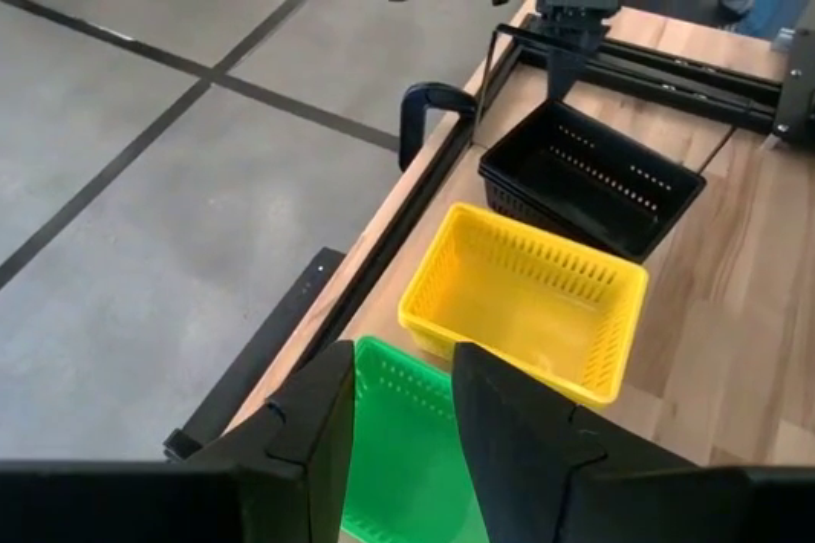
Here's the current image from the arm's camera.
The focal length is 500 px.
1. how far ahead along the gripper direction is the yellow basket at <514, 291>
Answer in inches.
roughly 11.9 inches
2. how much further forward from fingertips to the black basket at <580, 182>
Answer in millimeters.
roughly 393 millimeters
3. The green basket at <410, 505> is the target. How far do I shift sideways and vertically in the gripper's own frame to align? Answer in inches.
right: 0.8 inches; down: 8.5 inches
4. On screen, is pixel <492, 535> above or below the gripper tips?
below
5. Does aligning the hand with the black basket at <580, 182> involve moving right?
yes
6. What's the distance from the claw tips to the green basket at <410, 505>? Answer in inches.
roughly 11.1 inches
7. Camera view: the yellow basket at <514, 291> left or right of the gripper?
right
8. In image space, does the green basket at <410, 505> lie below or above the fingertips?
below
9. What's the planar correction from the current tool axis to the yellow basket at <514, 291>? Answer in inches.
right: 4.5 inches; down: 3.9 inches
